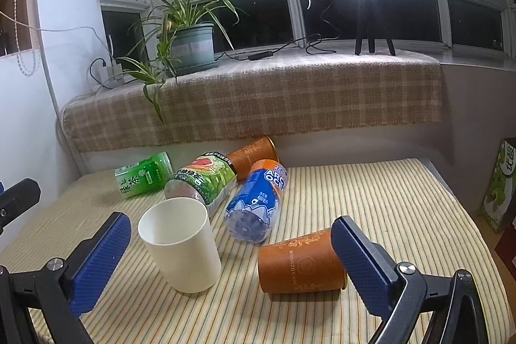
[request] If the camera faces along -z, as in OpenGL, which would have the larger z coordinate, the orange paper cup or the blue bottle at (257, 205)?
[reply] the orange paper cup
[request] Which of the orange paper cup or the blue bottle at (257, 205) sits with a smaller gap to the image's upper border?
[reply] the blue bottle
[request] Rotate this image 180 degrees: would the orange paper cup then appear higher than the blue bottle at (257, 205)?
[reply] yes
